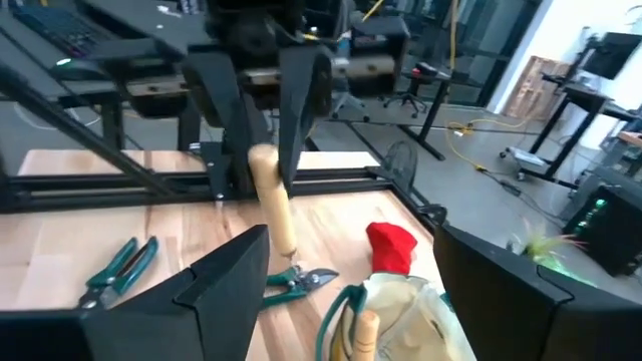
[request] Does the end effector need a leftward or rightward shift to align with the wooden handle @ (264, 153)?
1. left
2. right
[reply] 1
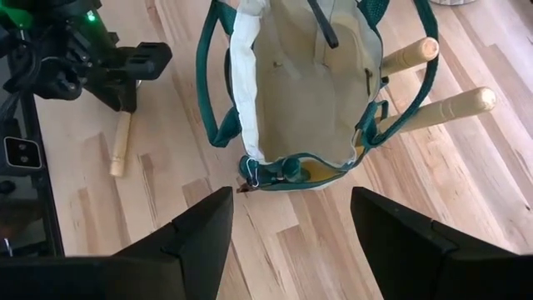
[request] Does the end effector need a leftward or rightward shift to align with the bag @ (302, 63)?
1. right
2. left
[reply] 1
